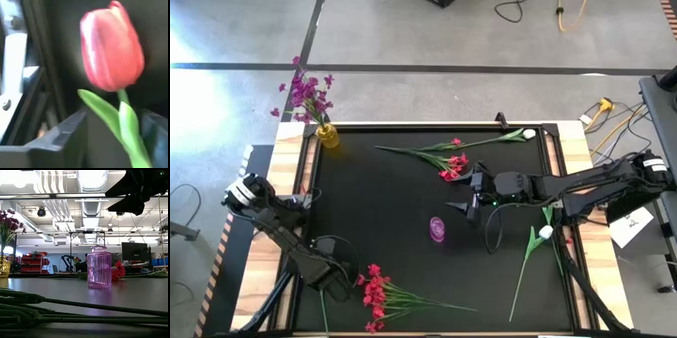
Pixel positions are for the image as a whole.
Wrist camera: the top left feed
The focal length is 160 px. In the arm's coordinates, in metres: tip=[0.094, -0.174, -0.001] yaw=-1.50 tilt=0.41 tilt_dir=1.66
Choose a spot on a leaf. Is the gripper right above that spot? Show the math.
Leaf: pixel (100, 107)
Spot straight below the gripper: (114, 114)
Error right in the picture ≈ -0.009 m
Error up in the picture ≈ 0.004 m
Picture right, in the arm's axes = (cos(yaw), sin(yaw)) = (cos(-1.50), sin(-1.50)) = (0.071, -0.997)
Picture up, in the arm's axes = (-sin(yaw), cos(yaw)) = (0.997, 0.071)
Move = error right × picture right + error up × picture up = -0.009 × (0.071, -0.997) + 0.004 × (0.997, 0.071) = (0.003, 0.009) m
New position = tip + move = (0.094, -0.174) + (0.003, 0.009) = (0.097, -0.165) m
Distance to move = √(0.003² + 0.009²) = 0.009 m
Lined up (within 0.02 m)? 0.009 < 0.02, so yes
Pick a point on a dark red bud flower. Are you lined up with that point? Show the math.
Dark red bud flower: pixel (111, 50)
Spot straight below the gripper: (114, 114)
Error right in the picture ≈ 0.002 m
Error up in the picture ≈ 0.045 m
Picture right, in the arm's axes = (cos(yaw), sin(yaw)) = (cos(-1.50), sin(-1.50)) = (0.071, -0.997)
Picture up, in the arm's axes = (-sin(yaw), cos(yaw)) = (0.997, 0.071)
Move = error right × picture right + error up × picture up = 0.002 × (0.071, -0.997) + 0.045 × (0.997, 0.071) = (0.045, 0.001) m
New position = tip + move = (0.094, -0.174) + (0.045, 0.001) = (0.139, -0.173) m
Distance to move = √(0.045² + 0.001²) = 0.045 m
Lined up (within 0.02 m)? 0.045 ≥ 0.02, so no
